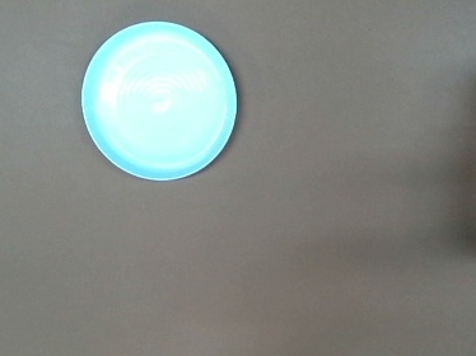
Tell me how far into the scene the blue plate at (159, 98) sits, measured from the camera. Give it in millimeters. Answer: Around 595 millimeters
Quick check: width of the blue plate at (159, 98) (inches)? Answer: Around 7.3 inches
